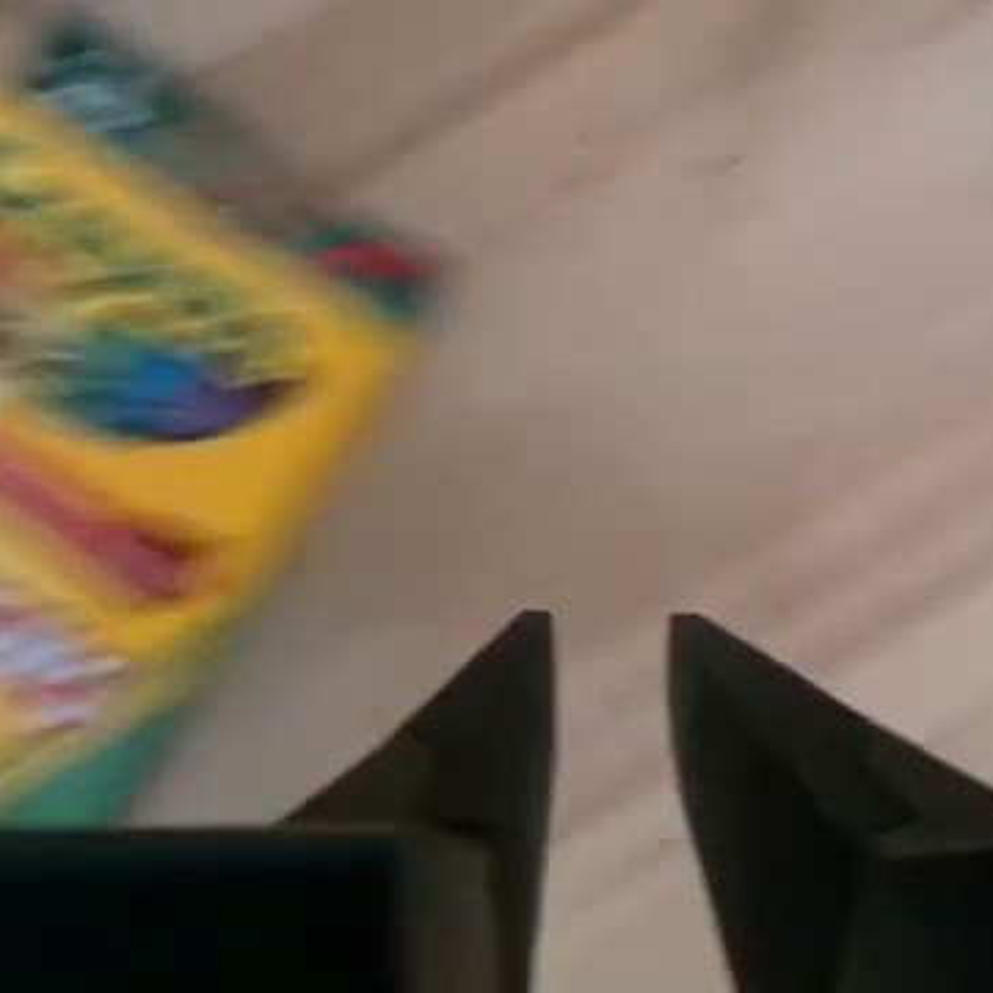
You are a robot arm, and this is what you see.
required lateral move for the yellow-and-green crayon box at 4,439	left
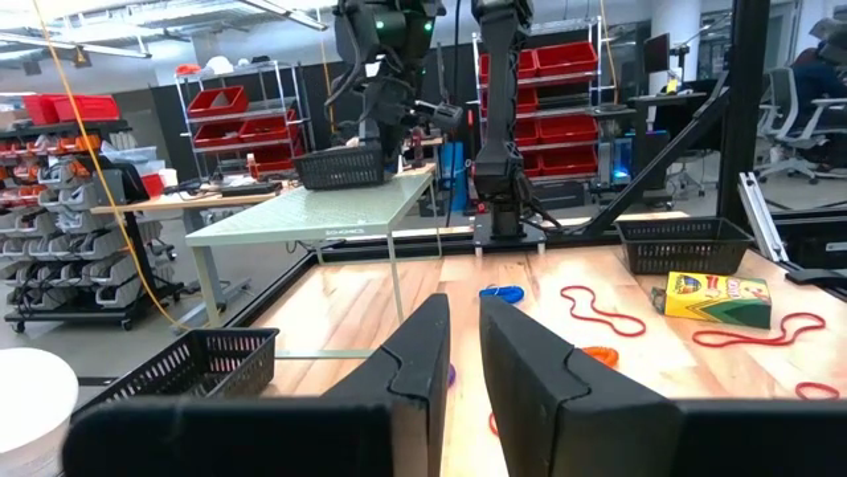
required lateral move for the riser at 331,221	left
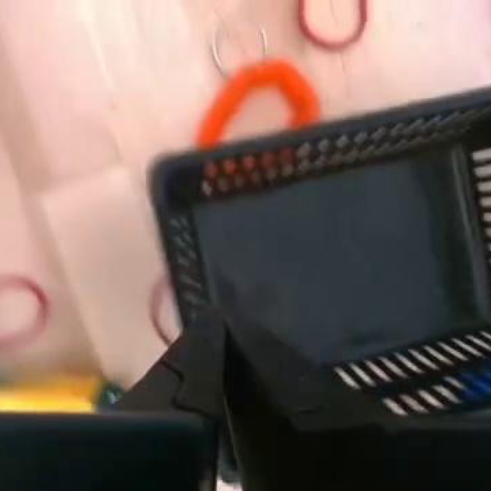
required lateral move for the black basket at 394,232	right
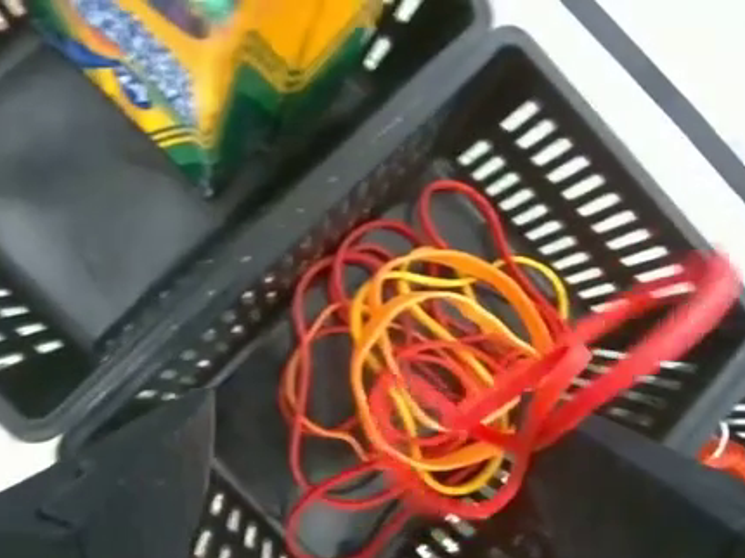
required lateral move for the crayon box at 181,71	left
